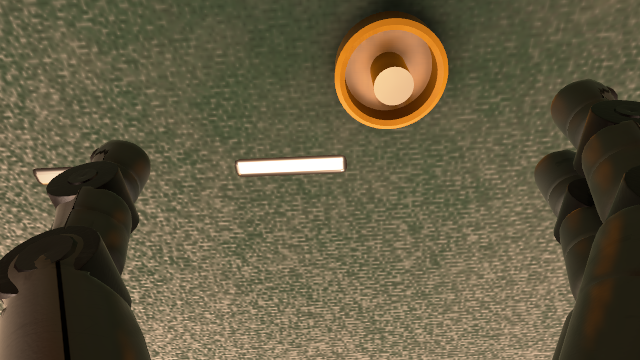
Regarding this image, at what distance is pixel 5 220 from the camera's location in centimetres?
33.2

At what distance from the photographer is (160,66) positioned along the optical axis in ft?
0.83

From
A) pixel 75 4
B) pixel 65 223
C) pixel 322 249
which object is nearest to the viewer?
pixel 65 223

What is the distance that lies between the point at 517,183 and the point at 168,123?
0.26 meters

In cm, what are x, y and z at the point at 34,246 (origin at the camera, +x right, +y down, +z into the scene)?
(-5.9, 1.4, 8.1)

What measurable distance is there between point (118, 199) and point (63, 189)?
0.01m

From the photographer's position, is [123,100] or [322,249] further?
[322,249]

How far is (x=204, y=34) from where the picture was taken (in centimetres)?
24.3

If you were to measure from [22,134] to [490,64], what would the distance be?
329mm

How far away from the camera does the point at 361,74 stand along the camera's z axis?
0.807 ft

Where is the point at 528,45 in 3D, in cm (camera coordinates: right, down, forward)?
(12.7, -8.2, 23.8)

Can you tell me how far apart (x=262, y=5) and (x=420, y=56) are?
10.0 centimetres

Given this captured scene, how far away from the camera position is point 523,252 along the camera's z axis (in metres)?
0.33

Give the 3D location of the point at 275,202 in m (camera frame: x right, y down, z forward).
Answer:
(-0.035, 0.018, 0.310)

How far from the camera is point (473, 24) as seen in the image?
0.23 m

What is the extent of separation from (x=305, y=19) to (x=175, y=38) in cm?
8.2

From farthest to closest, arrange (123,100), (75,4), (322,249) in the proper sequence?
1. (322,249)
2. (123,100)
3. (75,4)

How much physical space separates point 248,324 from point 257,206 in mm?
150

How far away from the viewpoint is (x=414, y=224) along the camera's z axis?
316mm

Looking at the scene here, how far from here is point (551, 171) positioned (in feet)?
0.39

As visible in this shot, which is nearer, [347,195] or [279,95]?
[279,95]

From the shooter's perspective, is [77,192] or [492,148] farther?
[492,148]

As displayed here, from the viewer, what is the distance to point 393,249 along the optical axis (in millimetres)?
332
